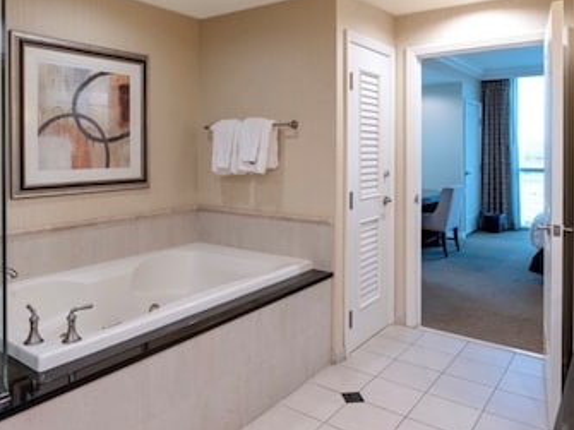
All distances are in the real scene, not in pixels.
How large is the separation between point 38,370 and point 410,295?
2.76 m

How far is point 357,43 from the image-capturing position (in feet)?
10.4

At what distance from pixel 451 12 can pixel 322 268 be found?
1.91m

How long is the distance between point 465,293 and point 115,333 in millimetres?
3638

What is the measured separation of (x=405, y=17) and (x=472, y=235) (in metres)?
5.07

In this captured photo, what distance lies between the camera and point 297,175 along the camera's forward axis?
3.25 meters

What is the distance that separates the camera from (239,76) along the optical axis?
11.4 ft

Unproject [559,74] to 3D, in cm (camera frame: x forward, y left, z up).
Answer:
(227, -119, 62)

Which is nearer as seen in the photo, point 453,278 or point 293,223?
point 293,223

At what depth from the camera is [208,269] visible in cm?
340

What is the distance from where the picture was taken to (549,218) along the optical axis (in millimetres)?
2427

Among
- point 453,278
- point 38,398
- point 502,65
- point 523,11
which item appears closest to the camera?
point 38,398

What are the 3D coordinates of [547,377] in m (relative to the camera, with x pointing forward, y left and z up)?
(2.51, -1.25, -0.78)

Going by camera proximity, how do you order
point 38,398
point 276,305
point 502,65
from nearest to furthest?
point 38,398 → point 276,305 → point 502,65

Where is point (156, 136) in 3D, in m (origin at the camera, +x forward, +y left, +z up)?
(3.41, 0.90, 0.54)

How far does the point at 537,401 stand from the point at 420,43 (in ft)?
7.75

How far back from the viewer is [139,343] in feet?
6.58

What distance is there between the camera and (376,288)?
359 cm

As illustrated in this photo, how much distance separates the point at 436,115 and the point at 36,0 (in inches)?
242

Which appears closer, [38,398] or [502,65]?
[38,398]

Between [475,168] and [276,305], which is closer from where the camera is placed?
[276,305]

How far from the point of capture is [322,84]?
3086mm

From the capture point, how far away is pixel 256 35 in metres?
3.37
